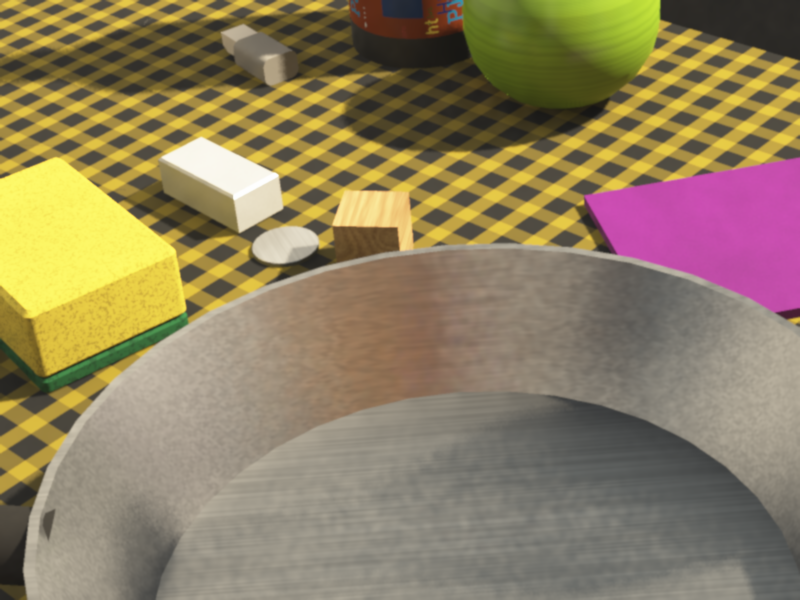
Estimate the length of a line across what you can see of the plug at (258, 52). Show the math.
True span ≈ 1.9 cm
Opposite edges: (247, 71), (268, 37)
Apparent span = sqrt((268 - 247)^2 + (71 - 37)^2) = 40 px
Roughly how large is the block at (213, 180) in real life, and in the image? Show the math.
True span ≈ 5.3 cm
Opposite edges: (163, 156), (276, 212)
Apparent span = sqrt((276 - 163)^2 + (212 - 156)^2) = 126 px
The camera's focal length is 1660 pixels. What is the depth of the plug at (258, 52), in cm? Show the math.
Depth = focal length * true span / apparent span = 1660 * 1.9 / 40 = 78.8 cm
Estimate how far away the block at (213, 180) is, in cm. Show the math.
Depth = focal length * true span / apparent span = 1660 * 5.3 / 126 = 69.8 cm
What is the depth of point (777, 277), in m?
0.591
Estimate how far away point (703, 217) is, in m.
0.627
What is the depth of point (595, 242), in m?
0.626
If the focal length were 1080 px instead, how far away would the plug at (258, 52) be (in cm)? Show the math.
Depth = focal length * true span / apparent span = 1080 * 1.9 / 40 = 51.3 cm
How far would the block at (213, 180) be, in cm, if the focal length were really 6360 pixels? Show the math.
Depth = focal length * true span / apparent span = 6360 * 5.3 / 126 = 267.5 cm
